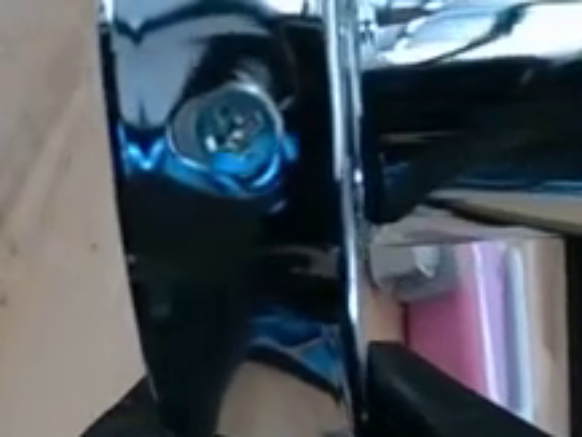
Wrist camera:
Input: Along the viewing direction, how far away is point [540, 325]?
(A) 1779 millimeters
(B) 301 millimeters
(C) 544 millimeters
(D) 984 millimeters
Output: C
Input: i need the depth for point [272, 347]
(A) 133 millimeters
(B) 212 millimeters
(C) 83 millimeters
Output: C
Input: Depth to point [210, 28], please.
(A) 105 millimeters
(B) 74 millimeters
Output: B
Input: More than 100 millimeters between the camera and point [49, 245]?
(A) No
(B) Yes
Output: B
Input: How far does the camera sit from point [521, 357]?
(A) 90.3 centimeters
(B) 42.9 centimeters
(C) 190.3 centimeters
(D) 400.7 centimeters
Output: B
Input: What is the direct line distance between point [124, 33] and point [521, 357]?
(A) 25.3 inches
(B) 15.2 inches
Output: B
